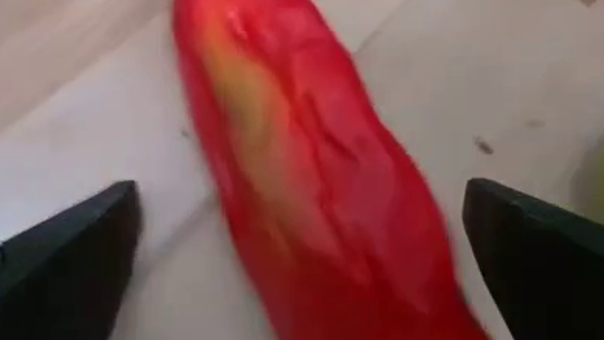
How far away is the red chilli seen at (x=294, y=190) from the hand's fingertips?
2.3 centimeters

